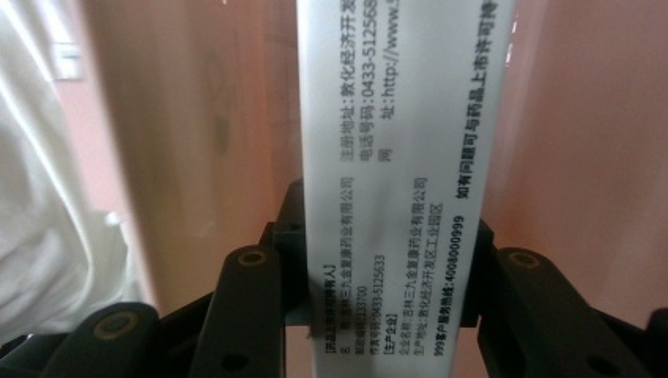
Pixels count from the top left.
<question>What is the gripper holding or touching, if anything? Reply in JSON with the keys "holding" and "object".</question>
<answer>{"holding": true, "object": "white box"}</answer>
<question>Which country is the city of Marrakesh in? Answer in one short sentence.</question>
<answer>Marrakesh is in Morocco.</answer>
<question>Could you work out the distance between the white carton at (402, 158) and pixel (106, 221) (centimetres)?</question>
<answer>Around 25.8 centimeters</answer>
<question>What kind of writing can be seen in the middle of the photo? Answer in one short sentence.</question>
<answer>There are lines of dark printed Chinese characters and numbers, turned sideways.</answer>
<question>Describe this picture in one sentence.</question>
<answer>A black gripper holds a white box printed with sideways Chinese text in front of a pinkish-brown background, with something white and crumpled at the left.</answer>
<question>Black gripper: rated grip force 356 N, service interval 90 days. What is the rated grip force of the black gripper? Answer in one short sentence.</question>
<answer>Its rated grip force is 356 N.</answer>
